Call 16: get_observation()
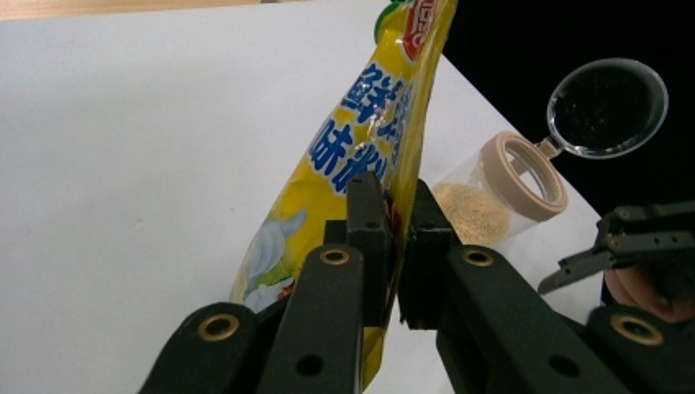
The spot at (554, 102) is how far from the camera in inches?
11.9 inches
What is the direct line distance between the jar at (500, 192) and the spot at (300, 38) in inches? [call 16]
10.5 inches
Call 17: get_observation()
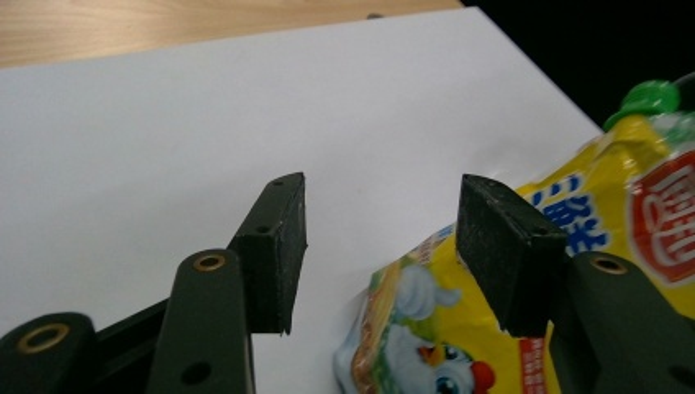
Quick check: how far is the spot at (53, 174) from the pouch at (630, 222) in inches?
11.0 inches
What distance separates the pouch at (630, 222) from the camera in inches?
4.8 inches
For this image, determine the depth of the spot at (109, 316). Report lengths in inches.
7.1 inches
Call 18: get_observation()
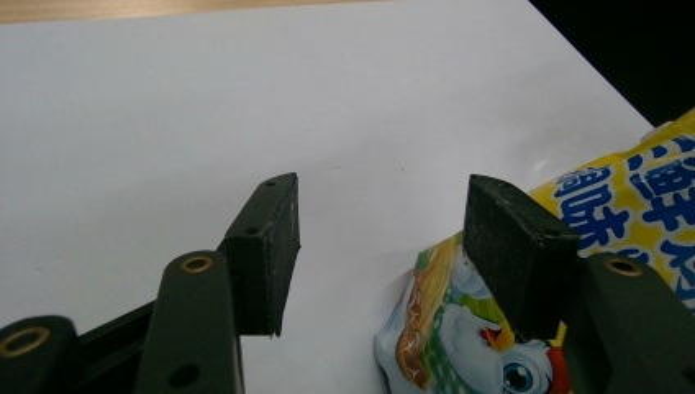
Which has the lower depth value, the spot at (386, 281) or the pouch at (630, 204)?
the pouch at (630, 204)
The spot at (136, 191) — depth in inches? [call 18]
7.4 inches
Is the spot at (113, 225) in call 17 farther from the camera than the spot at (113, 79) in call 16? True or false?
false
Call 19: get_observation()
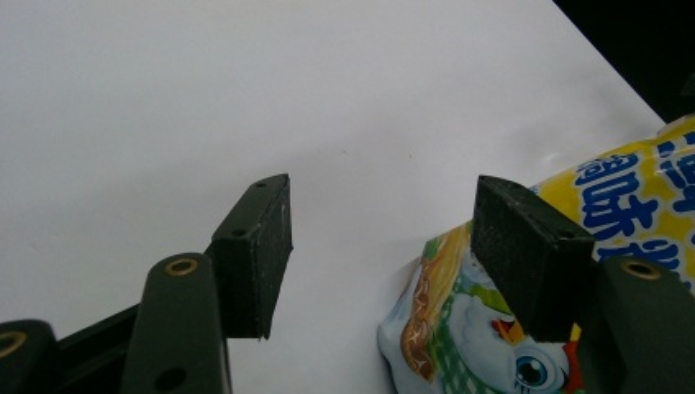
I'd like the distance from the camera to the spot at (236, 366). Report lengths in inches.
6.2 inches
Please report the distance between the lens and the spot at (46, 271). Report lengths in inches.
5.8 inches
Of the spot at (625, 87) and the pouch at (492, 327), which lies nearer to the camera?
the pouch at (492, 327)
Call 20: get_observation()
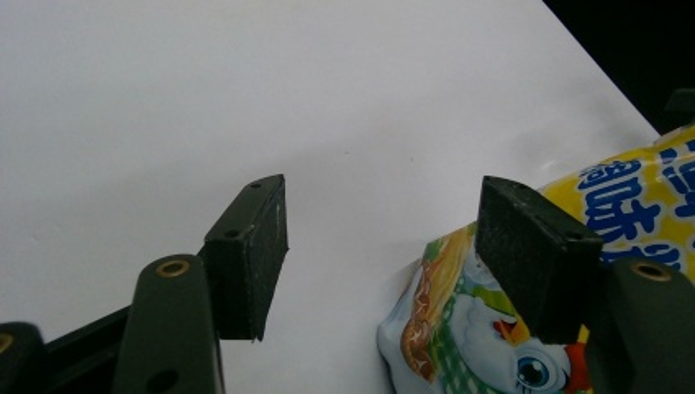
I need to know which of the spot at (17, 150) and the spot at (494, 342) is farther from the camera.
the spot at (17, 150)
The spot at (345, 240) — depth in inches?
8.3 inches
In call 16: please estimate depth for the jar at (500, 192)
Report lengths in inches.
10.7 inches
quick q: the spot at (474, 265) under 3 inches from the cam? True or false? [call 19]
false
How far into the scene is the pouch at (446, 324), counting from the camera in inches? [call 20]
6.0 inches
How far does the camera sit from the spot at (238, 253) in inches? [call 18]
2.9 inches
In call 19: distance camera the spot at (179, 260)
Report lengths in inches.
2.8 inches
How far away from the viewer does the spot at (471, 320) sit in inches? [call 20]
5.7 inches
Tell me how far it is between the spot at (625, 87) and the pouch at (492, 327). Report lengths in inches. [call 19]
21.1 inches
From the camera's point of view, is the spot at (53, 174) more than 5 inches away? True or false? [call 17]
true
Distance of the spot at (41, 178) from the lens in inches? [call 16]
7.5 inches
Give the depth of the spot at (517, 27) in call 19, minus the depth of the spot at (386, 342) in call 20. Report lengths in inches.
10.6 inches
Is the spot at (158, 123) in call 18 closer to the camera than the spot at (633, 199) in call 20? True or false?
false
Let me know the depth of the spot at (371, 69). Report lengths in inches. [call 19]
11.6 inches
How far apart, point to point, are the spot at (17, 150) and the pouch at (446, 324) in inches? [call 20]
8.1 inches
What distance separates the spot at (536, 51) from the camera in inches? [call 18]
19.0 inches
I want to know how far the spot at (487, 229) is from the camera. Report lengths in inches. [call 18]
3.6 inches
